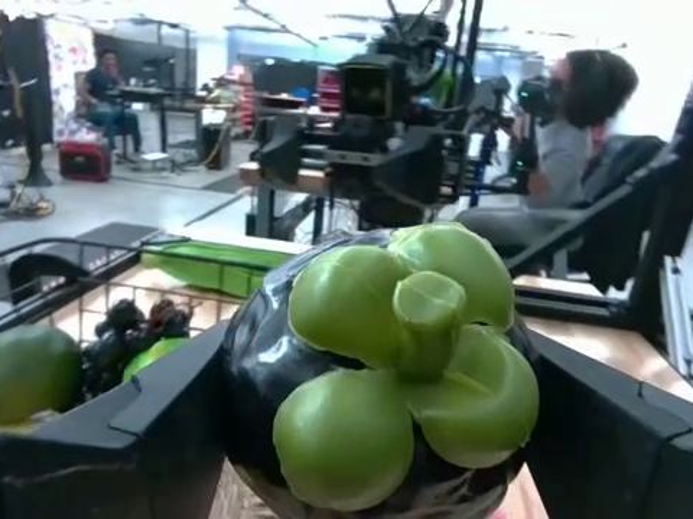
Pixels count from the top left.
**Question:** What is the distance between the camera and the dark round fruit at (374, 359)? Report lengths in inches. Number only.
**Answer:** 3.0

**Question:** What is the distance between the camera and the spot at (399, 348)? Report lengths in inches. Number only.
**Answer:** 3.0

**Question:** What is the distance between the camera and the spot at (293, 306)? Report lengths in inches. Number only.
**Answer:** 3.2

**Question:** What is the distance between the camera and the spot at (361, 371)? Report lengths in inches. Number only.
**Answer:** 3.0

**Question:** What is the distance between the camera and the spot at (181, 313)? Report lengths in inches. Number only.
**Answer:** 14.0

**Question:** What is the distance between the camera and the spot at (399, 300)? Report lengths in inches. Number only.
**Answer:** 3.0

